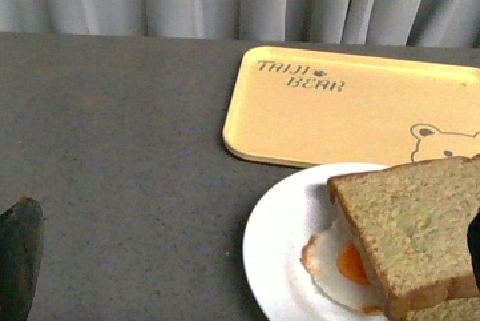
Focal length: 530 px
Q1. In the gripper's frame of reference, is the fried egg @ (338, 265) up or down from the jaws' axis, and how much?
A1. down: 22.6 cm

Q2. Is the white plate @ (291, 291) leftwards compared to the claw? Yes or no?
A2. no

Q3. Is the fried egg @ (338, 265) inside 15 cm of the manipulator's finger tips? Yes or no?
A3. no

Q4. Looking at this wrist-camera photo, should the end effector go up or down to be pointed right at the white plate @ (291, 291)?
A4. down

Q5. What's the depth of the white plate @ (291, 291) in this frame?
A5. 37.0 cm

